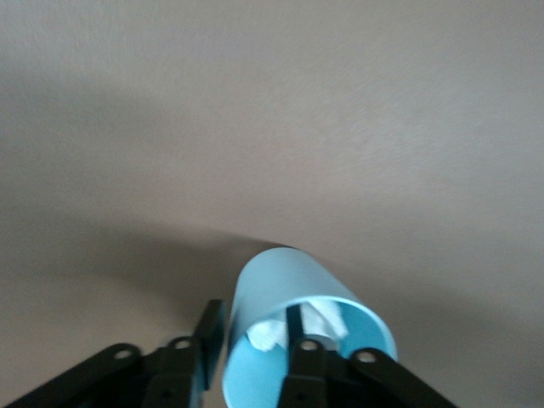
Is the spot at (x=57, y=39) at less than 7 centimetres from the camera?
no

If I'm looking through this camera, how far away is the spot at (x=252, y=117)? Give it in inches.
7.3

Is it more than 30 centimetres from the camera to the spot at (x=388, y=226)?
no

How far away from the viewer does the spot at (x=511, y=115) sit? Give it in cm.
20.7

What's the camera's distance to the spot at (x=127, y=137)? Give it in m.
0.179

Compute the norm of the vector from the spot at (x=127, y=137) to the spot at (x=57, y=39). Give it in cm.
5.6

